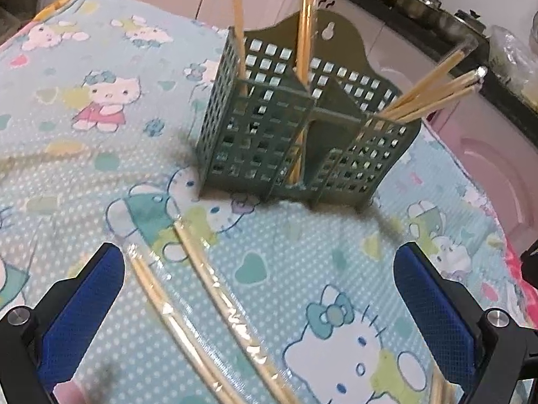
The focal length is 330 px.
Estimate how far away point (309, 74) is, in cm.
30.0
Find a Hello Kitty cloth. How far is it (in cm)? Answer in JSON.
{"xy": [61, 147], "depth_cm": 24.3}
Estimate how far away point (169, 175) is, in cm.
26.9
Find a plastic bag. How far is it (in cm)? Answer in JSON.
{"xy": [513, 65], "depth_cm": 50.8}
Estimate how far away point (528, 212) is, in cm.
45.5
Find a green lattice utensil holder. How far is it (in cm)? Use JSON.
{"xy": [256, 118], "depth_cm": 23.9}
